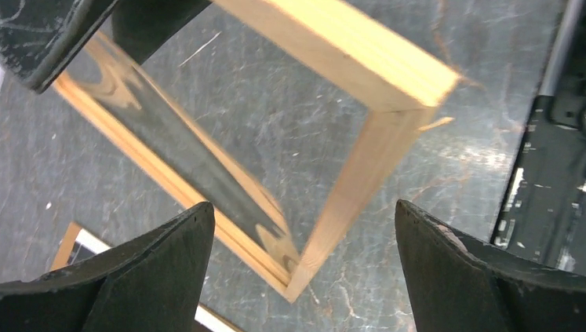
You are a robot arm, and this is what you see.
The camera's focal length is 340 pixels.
pixel (226, 18) distance from lens:
17.0 inches
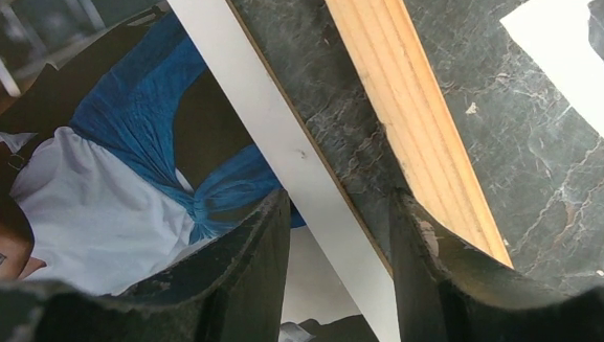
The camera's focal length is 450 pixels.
pixel (228, 209) distance from lens:
6.3 inches
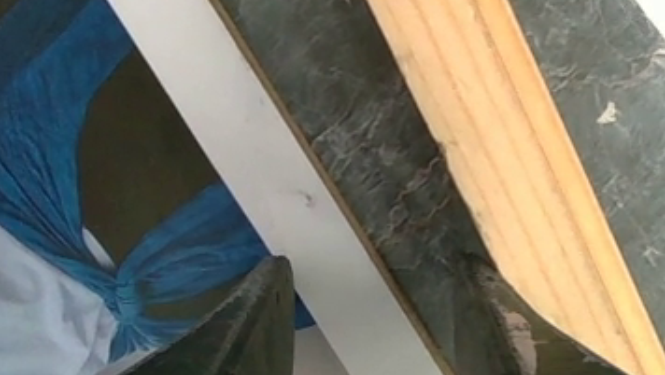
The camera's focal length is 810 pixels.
pixel (649, 83) distance from lens:
5.4 inches
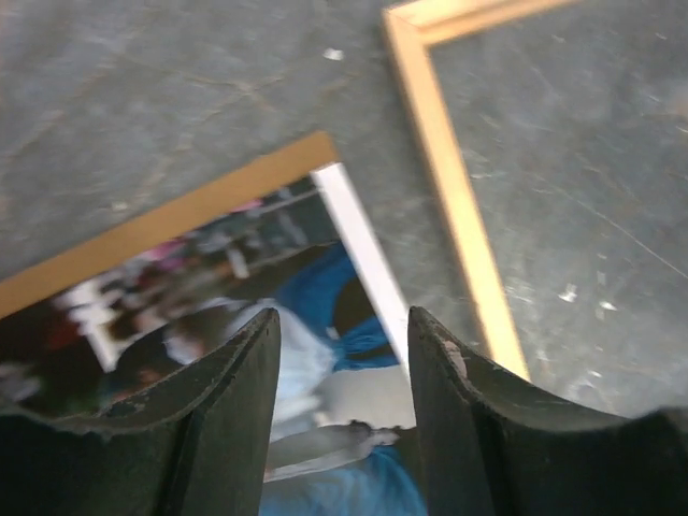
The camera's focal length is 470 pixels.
pixel (347, 428) distance from lens:
10.9 inches
